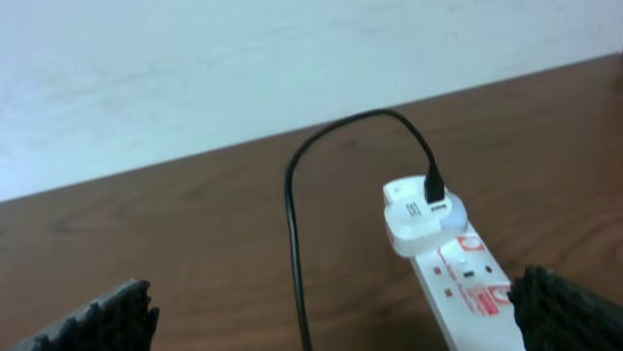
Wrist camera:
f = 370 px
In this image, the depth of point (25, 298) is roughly 42.2cm.
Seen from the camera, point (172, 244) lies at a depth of 44.1cm.
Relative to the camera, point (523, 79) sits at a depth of 56.6cm.
